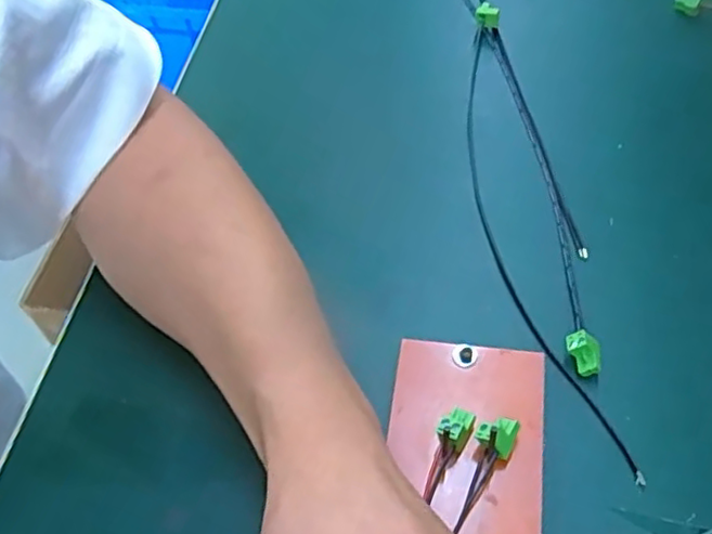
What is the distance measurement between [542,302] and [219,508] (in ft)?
0.617

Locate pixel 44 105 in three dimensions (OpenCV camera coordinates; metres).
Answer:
(-0.128, -0.067, 0.322)

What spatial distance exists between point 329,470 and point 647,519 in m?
0.151

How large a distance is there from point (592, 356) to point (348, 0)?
481 mm

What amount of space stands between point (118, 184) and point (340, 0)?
0.422 metres

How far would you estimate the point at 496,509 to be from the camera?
29.2cm

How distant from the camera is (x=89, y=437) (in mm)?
348

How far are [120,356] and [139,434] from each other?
41 mm

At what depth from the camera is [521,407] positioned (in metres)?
0.318

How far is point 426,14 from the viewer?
58.4 cm

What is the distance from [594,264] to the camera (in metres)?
0.381

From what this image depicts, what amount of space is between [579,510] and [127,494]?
0.205 metres

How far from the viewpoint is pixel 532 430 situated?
310 millimetres

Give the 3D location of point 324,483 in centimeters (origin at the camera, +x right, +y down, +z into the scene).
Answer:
(-1.0, 7.6, 24.3)

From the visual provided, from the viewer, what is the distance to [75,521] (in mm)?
324

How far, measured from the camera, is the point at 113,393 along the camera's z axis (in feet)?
1.169

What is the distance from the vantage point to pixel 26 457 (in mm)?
345

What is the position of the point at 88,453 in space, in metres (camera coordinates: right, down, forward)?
(-0.123, 0.088, 0.343)
